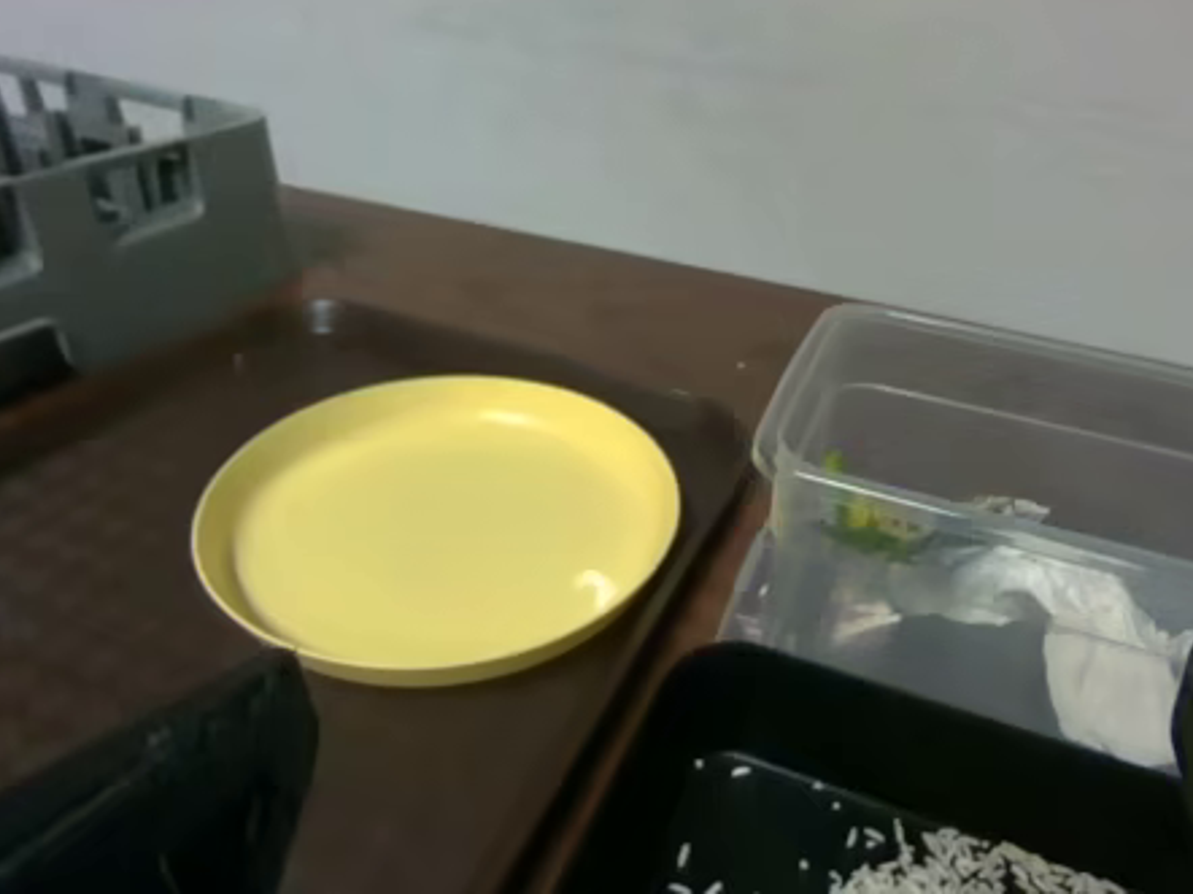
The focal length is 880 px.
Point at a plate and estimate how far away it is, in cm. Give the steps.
Location: (438, 525)
Opposite edges: (192, 530), (673, 530)
Apparent span = 673 − 192 = 481 px
True span ≈ 18.2 cm
Distance from the camera = focal length × true span ÷ apparent span = 880 × 18.2 ÷ 481 = 33.3 cm
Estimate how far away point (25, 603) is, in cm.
31.2
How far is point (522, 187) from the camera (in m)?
0.648
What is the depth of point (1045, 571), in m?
0.268
